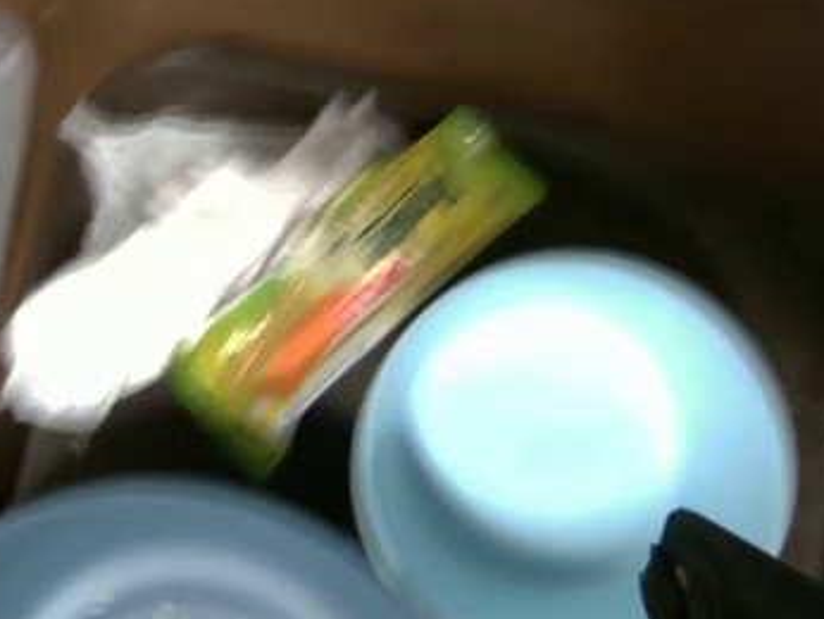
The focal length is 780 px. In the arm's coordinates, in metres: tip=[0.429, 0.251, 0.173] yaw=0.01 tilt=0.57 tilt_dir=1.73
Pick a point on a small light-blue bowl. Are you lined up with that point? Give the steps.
Small light-blue bowl: at (572, 413)
Spot straight below the gripper: (347, 468)
Error right in the image ≈ 0.077 m
Error up in the image ≈ 0.020 m
Image right, in the arm's axes = (cos(yaw), sin(yaw)) = (cos(0.01), sin(0.01)) = (1.000, 0.010)
Image up, in the arm's axes = (-sin(yaw), cos(yaw)) = (-0.010, 1.000)
Move = error right · image right + error up · image up = 0.077 · (1.000, 0.010) + 0.020 · (-0.010, 1.000) = (0.077, 0.021) m
New position = tip + move = (0.429, 0.251) + (0.077, 0.021) = (0.506, 0.272) m
Distance to move = √(0.077² + 0.021²) = 0.080 m
Lined up (within 0.02 m)? 0.080 ≥ 0.02, so no
